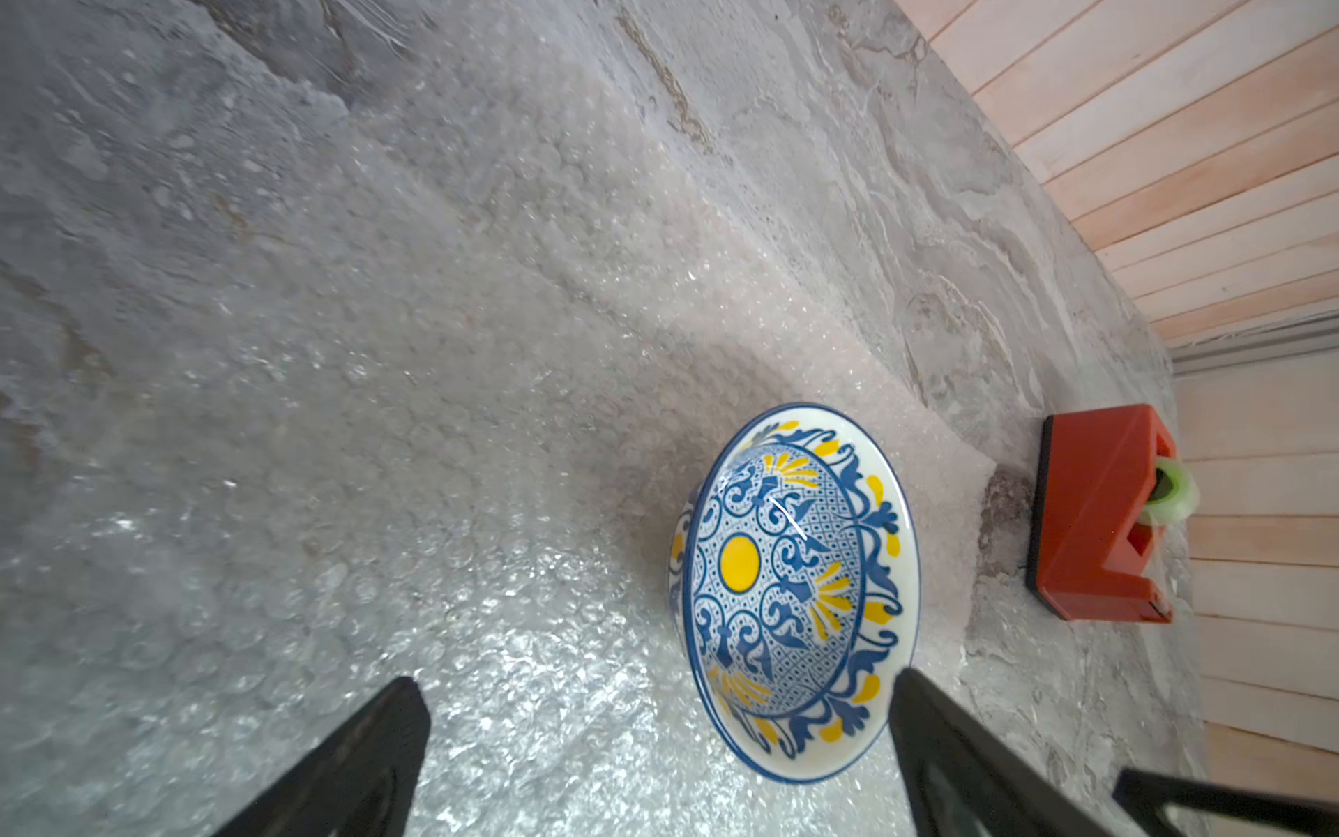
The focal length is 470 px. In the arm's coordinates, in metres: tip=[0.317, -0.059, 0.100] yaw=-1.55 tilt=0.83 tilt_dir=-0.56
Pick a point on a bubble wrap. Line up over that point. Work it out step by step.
Bubble wrap: at (415, 289)
Spot straight below the gripper: (532, 622)
Error right in the picture ≈ -0.047 m
Error up in the picture ≈ 0.107 m
Picture right, in the arm's axes = (cos(yaw), sin(yaw)) = (cos(-1.55), sin(-1.55)) = (0.021, -1.000)
Picture up, in the arm's axes = (-sin(yaw), cos(yaw)) = (1.000, 0.021)
Move = error right · picture right + error up · picture up = -0.047 · (0.021, -1.000) + 0.107 · (1.000, 0.021) = (0.106, 0.049) m
Goal = tip + move = (0.317, -0.059) + (0.106, 0.049) = (0.423, -0.010) m
Distance to move = √(0.106² + 0.049²) = 0.117 m
Lined up before moving (within 0.02 m)? 0.117 ≥ 0.02, so no
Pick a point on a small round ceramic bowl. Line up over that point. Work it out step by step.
Small round ceramic bowl: at (792, 553)
Spot straight below the gripper: (532, 622)
Error right in the picture ≈ 0.104 m
Error up in the picture ≈ 0.020 m
Picture right, in the arm's axes = (cos(yaw), sin(yaw)) = (cos(-1.55), sin(-1.55)) = (0.021, -1.000)
Picture up, in the arm's axes = (-sin(yaw), cos(yaw)) = (1.000, 0.021)
Move = error right · picture right + error up · picture up = 0.104 · (0.021, -1.000) + 0.020 · (1.000, 0.021) = (0.022, -0.104) m
Goal = tip + move = (0.317, -0.059) + (0.022, -0.104) = (0.339, -0.163) m
Distance to move = √(0.022² + (-0.104)²) = 0.106 m
Lined up before moving (within 0.02 m)? 0.106 ≥ 0.02, so no
